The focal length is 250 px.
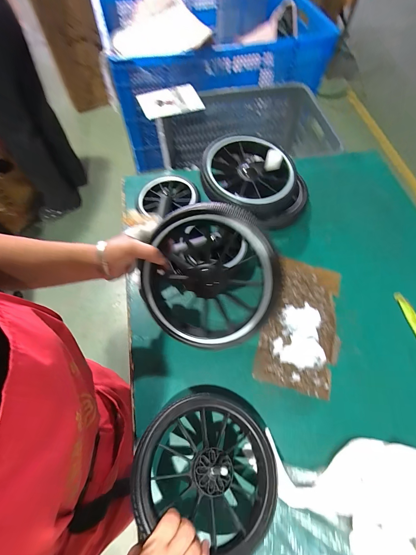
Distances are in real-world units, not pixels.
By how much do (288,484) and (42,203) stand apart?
162.5cm

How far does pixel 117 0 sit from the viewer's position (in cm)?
123.9

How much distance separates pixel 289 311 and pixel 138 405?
0.374 metres

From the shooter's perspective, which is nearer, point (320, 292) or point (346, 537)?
point (346, 537)

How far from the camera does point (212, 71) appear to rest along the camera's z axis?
117.5 centimetres

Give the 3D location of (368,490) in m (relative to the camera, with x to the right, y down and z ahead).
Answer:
(0.257, 0.343, 0.382)

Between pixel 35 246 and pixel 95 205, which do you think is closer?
pixel 35 246

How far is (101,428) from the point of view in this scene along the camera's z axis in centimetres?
38.6

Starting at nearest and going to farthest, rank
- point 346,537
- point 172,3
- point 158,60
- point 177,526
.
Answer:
point 177,526, point 346,537, point 158,60, point 172,3

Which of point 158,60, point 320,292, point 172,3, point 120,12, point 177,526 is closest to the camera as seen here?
point 177,526

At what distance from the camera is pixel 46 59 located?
1695 millimetres

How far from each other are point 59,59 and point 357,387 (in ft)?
7.706

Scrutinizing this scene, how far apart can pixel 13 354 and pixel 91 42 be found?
2008mm

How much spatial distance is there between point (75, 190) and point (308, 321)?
158.1 cm

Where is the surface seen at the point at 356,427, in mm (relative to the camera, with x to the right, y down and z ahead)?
(286, 291, 469)

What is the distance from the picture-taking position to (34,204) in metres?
1.419

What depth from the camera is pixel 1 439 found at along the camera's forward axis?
0.176 metres

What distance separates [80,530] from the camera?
314 mm

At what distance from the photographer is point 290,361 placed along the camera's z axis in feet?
1.649

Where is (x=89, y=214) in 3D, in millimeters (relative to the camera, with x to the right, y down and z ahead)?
(-729, -380, 1588)

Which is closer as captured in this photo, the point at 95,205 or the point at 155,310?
the point at 155,310

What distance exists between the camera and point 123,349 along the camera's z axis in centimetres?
121.9

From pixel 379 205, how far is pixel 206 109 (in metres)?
0.724
